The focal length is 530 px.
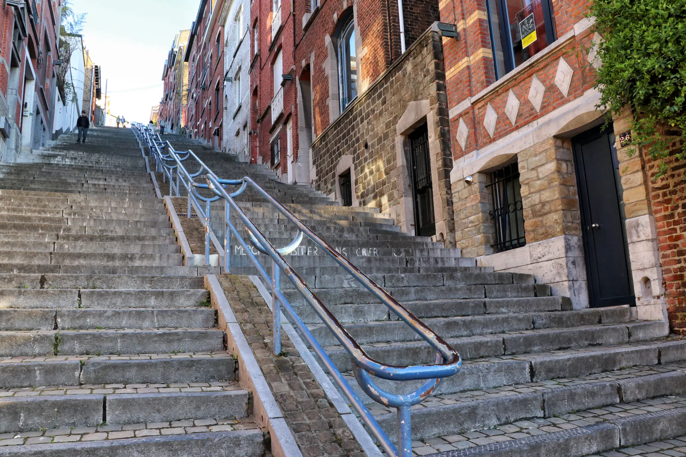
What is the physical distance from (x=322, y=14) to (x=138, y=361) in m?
13.8

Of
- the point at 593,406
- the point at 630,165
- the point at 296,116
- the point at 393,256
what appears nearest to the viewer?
the point at 593,406

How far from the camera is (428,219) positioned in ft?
33.2

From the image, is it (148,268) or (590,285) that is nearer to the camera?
(148,268)

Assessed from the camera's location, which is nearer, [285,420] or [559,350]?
[285,420]

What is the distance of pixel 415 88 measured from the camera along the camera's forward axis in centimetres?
998

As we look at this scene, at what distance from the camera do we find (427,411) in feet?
10.8

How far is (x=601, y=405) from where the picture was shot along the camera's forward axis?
3.84 m

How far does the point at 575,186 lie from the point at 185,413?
5.63 m

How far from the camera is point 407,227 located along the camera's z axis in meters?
10.2

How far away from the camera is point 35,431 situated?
9.36ft

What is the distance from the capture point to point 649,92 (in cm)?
516

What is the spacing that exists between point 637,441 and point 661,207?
3011mm

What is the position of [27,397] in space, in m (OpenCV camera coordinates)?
(-1.76, 0.94, 2.97)

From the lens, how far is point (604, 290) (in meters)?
6.45

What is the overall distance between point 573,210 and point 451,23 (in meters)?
4.24

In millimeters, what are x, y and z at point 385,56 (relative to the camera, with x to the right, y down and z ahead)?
(906, -3662, 11320)

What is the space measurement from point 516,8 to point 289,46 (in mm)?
11674

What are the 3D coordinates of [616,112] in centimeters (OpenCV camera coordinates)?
(297, -126, 578)

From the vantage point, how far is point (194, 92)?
44875 mm

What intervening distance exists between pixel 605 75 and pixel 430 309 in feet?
9.92

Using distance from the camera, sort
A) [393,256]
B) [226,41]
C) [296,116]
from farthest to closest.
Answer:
[226,41], [296,116], [393,256]
